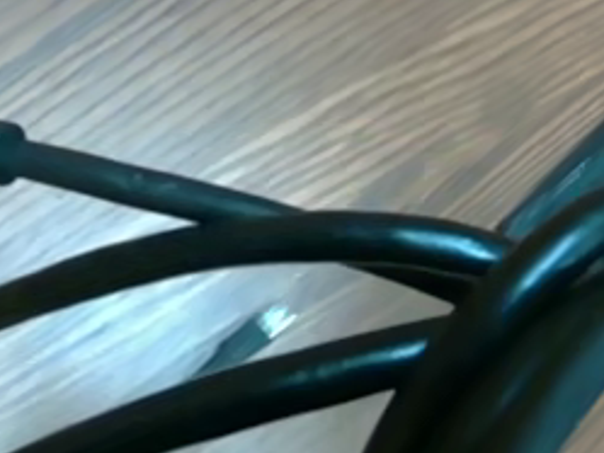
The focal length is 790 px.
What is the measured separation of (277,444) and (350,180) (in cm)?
14.3

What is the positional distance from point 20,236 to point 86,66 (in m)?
0.09

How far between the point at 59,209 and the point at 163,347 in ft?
0.27

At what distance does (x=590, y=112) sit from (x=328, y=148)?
0.549 ft

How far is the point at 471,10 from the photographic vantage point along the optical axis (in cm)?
46.7

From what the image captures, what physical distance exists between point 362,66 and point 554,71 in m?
0.12

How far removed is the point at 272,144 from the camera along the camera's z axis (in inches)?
16.55

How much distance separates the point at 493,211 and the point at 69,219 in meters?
0.23

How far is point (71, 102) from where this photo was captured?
1.321 feet

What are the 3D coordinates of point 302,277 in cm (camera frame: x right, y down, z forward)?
(0.1, 2.6, 40.6)

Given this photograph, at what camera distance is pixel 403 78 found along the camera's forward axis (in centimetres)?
44.7

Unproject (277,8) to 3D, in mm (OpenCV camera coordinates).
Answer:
(-13, -120, 440)

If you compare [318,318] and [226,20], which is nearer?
[318,318]

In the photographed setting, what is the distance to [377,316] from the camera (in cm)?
41.1

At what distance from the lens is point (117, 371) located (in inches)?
14.83

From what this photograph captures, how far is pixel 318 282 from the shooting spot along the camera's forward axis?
1.338 feet

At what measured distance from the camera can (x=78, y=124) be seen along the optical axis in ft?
1.31

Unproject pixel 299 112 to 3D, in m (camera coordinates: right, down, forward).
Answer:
(-0.001, -0.061, 0.428)

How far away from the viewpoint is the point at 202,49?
42.4 cm
